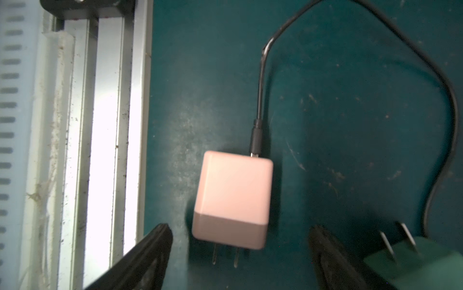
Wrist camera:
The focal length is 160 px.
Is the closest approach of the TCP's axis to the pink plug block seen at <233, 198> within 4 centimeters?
yes
